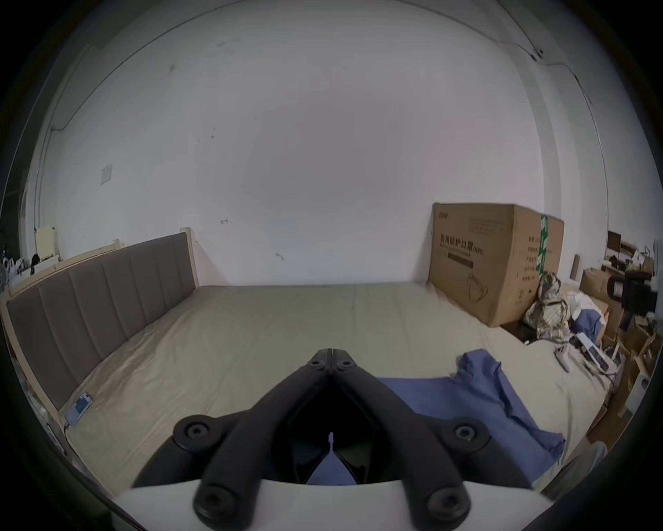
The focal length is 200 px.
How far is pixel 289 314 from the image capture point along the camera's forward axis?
78.5 cm

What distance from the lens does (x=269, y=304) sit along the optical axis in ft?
2.88

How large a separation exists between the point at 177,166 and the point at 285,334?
125.3cm

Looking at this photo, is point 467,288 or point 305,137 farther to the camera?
point 305,137

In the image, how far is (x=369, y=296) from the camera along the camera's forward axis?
0.95 metres

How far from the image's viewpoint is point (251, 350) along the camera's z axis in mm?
556

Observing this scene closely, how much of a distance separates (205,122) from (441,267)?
1.70 m

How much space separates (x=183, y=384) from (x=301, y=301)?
62.0 centimetres

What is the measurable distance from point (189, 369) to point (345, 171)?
1.11 metres

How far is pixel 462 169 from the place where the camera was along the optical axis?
0.99 metres

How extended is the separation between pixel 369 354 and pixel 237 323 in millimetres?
517

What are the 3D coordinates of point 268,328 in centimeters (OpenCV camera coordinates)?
(-23.6, 23.2, 68.2)

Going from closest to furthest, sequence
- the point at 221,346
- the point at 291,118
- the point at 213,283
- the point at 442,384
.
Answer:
1. the point at 442,384
2. the point at 221,346
3. the point at 291,118
4. the point at 213,283

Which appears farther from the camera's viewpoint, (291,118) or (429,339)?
(291,118)

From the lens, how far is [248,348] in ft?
1.83

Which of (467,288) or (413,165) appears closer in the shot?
(467,288)

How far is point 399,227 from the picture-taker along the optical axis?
1087 mm

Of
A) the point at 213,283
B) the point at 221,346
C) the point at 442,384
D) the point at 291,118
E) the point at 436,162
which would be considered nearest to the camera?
the point at 442,384

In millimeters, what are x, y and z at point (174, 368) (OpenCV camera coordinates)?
(-475, 308, 413)

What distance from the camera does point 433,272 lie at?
112.0 cm

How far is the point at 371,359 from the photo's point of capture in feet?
1.72

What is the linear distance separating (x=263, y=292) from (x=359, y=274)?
0.56 m

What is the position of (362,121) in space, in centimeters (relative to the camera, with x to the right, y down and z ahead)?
(17.1, -82.2, 90.9)
